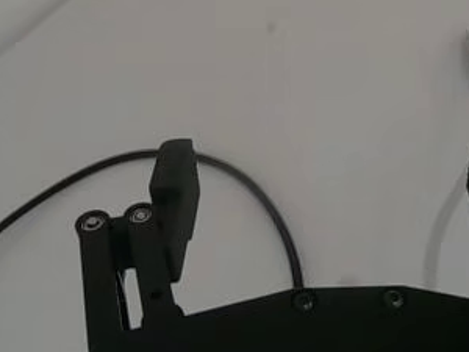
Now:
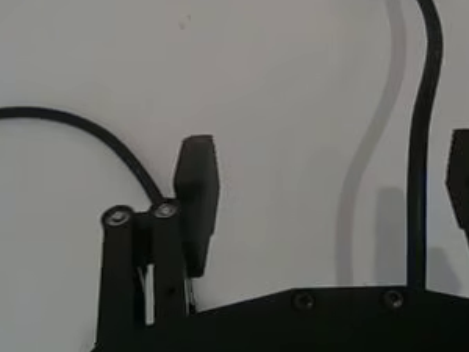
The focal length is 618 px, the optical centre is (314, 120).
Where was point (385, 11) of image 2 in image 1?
out of view
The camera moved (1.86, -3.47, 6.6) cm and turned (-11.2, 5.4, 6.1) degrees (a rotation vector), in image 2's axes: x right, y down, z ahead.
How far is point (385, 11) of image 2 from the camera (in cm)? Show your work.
In image 1: out of view, so can't triangulate
Depth ≈ 24.3 cm
